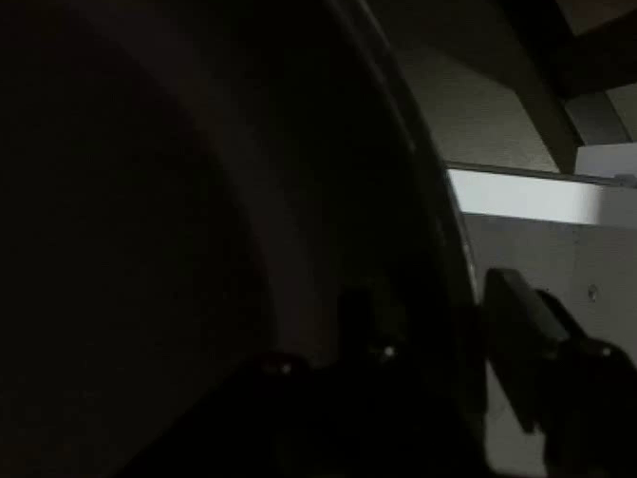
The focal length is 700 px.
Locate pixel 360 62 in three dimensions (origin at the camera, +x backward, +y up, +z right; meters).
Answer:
(-0.149, 0.038, 0.009)

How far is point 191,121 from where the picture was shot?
0.179 m

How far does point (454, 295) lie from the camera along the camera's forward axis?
0.153m

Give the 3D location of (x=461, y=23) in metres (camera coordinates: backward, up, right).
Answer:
(-1.119, 0.346, 0.230)

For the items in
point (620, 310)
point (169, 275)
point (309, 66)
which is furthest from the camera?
point (620, 310)

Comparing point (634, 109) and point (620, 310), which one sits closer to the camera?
point (620, 310)

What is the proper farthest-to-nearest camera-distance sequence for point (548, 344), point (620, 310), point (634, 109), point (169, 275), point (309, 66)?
point (634, 109)
point (620, 310)
point (169, 275)
point (309, 66)
point (548, 344)

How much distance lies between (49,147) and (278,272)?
6.7 cm

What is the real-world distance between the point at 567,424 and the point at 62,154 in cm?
13.5

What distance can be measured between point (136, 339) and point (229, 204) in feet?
0.145

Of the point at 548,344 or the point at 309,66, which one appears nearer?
the point at 548,344

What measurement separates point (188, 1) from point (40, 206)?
6.5 centimetres

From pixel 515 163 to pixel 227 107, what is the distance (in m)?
1.036

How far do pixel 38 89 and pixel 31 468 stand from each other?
10.0 cm

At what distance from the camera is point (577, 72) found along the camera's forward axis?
1.018 m

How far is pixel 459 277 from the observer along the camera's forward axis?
0.153m

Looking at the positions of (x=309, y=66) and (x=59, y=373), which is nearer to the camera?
(x=309, y=66)

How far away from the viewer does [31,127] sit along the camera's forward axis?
0.177 meters

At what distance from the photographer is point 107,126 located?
0.179m

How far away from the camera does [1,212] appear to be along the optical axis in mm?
179

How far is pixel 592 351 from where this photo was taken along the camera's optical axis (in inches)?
5.04

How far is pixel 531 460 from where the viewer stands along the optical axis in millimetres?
392

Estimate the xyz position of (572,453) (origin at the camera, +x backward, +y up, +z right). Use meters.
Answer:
(-0.127, -0.039, 0.046)
